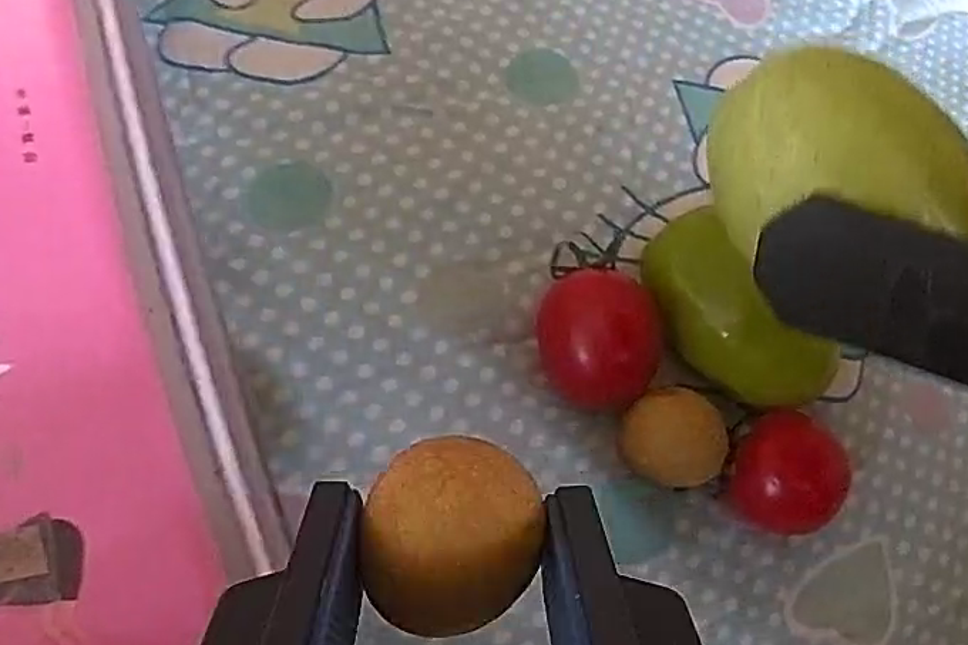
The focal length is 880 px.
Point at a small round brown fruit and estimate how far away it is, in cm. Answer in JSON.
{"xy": [450, 533], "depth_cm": 10.7}
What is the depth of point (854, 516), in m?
0.20
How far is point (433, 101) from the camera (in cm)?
22.9
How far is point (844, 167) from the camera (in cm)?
11.0
